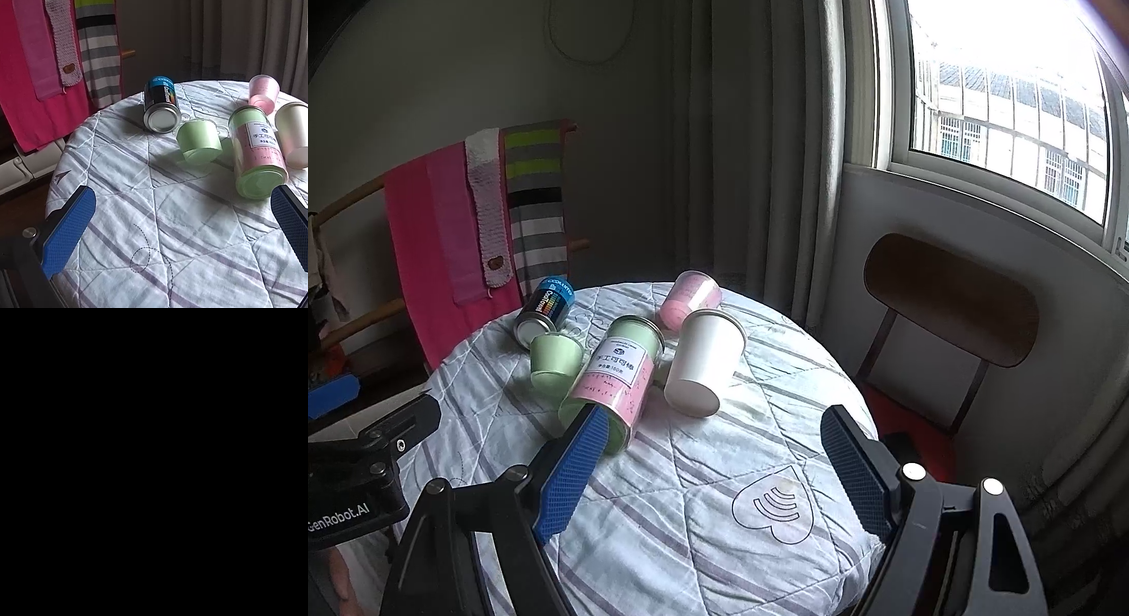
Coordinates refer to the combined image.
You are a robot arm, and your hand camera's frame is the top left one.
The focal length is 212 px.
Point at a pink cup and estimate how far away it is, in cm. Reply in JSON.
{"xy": [263, 93], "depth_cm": 37.6}
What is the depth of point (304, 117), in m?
0.292
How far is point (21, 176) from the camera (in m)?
0.950
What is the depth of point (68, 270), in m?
0.171
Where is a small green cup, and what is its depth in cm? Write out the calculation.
Location: (199, 140)
Endpoints: (190, 119), (207, 163)
Size in the image = √((207 - 190)² + (163 - 119)²) = 47 px
True size ≈ 6.7 cm
Distance = focal length · true size / size in the image = 212 · 6.7 / 47 = 30.2 cm
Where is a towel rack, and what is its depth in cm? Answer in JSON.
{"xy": [126, 53], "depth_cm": 103.2}
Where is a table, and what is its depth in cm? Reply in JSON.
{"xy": [187, 261], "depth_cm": 19.1}
